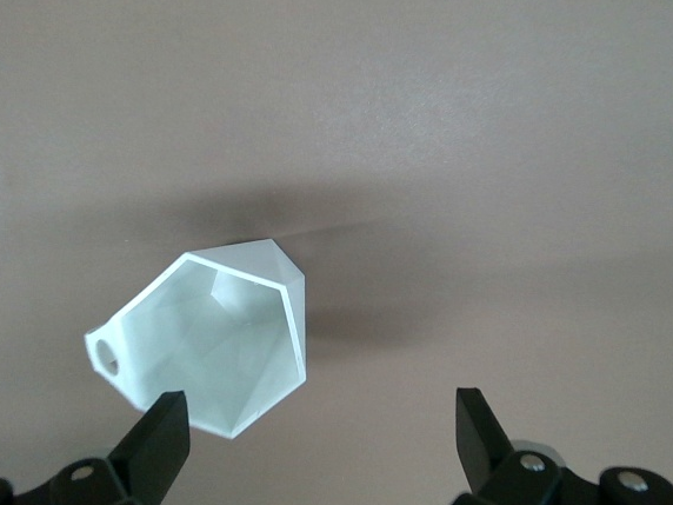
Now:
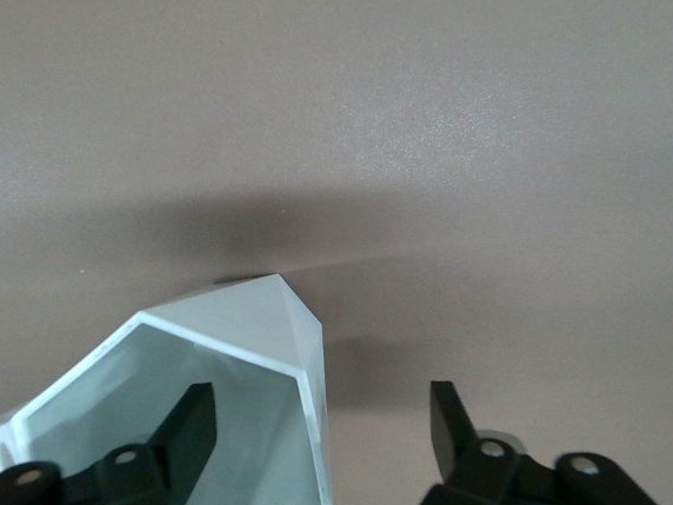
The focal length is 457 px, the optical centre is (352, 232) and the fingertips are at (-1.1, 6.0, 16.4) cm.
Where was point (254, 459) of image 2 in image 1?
[253, 372]
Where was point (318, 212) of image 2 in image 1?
[300, 193]
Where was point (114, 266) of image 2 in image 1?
[149, 236]
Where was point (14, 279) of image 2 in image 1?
[77, 247]
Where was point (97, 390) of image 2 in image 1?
[156, 307]
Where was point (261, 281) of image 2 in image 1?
[259, 243]
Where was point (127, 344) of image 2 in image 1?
[178, 274]
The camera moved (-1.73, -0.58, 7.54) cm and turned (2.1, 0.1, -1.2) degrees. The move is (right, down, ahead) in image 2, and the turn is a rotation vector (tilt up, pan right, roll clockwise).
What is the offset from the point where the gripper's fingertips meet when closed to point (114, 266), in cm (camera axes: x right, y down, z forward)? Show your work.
Match in image 1: (149, 236)
Lens distortion: small
Corrected for the turn = (149, 236) rotated by (-2.1, -0.1, 1.2) degrees = (148, 249)
Shift in x = 148 - 114 = 34 px
Pixels from centre = 148 - 352 = -204 px
Depth = (focal length * move right - pixels from centre * move ahead) / shift = (457 * (-1.73) - (-204) * 7.54) / 34 = (-790.61 - (-1538.16)) / 34 = 747.55 / 34 = 22.0 cm
Right of the camera: about -11.6 cm
Down from the camera: about 1.7 cm
Offset = (right, down, depth) - fingertips = (-11.6, 1.7, 22.0) - (-1.1, 6.0, 16.4) = (-10.5, -4.3, 5.6) cm
Is that point where the fingertips would close? no
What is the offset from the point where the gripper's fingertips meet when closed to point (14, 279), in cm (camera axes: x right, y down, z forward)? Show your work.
Match in image 1: (77, 247)
Lens distortion: small
Corrected for the turn = (77, 247) rotated by (-2.1, -0.1, 1.2) degrees = (75, 258)
Shift in x = 75 - 14 = 61 px
Pixels from centre = 75 - 352 = -277 px
Depth = (focal length * move right - pixels from centre * move ahead) / shift = (457 * (-1.73) - (-277) * 7.54) / 61 = (-790.61 - (-2088.58)) / 61 = 1297.97 / 61 = 21.3 cm
Right of the camera: about -16.0 cm
Down from the camera: about 2.2 cm
Offset = (right, down, depth) - fingertips = (-16.0, 2.2, 21.3) - (-1.1, 6.0, 16.4) = (-14.9, -3.8, 4.9) cm
Is that point where the fingertips would close? no
